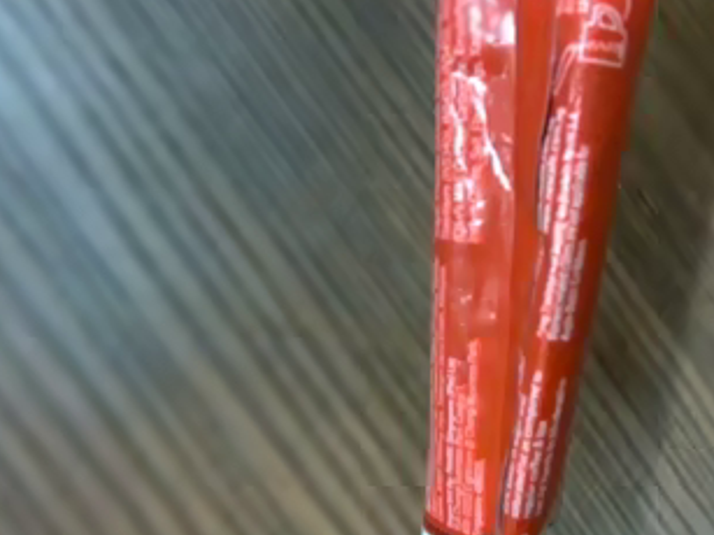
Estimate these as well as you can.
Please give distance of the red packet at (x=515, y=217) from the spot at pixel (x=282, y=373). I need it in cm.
6.1 cm
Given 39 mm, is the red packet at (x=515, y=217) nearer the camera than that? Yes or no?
No
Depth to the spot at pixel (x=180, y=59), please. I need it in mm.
138 mm
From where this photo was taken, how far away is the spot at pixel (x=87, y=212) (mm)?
147 mm
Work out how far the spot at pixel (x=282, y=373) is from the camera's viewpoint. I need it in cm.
13.7 cm
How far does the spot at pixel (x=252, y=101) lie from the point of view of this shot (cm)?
13.4 cm
